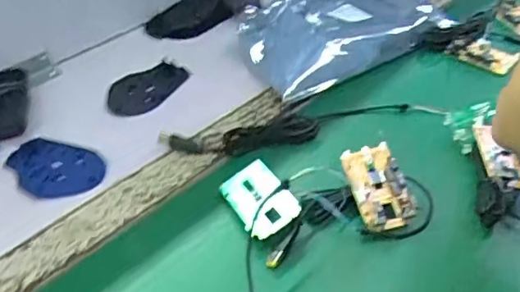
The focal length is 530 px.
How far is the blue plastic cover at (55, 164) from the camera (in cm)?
53.0
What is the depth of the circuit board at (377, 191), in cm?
46.2
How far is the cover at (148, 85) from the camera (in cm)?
63.8
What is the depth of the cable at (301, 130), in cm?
54.7
